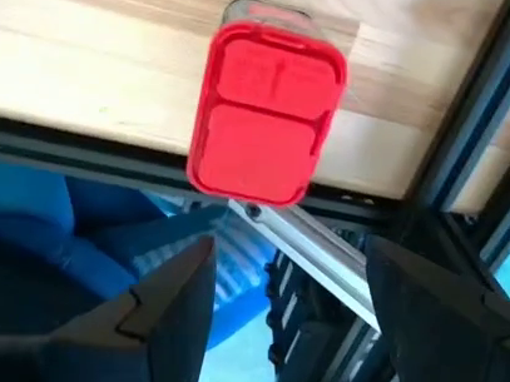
The lateral and vertical move bringing the gripper in line with the red lid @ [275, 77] is 0.5 centimeters to the left and 4.2 centimeters up.
The gripper's remaining advance to be level with the red lid is 4.6 centimeters.
